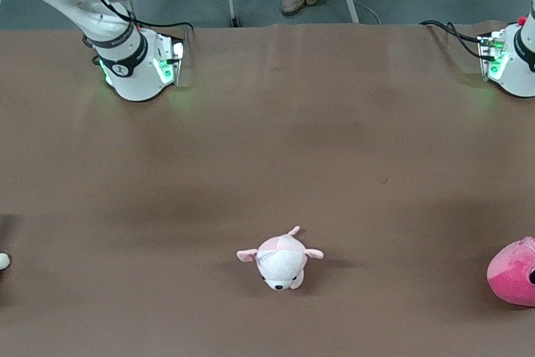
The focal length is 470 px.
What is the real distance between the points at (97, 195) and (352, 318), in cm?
71.2
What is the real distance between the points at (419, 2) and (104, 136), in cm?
187.9
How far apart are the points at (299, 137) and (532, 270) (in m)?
0.660
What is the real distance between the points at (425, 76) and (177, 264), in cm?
83.3
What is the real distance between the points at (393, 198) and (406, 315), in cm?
29.6
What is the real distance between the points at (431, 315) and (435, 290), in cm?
5.9
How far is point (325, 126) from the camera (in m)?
1.247
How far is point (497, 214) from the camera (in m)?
1.154
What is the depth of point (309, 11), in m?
2.454
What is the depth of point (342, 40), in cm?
134.1
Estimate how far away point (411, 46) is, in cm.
134.0
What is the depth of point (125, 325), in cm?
107.7
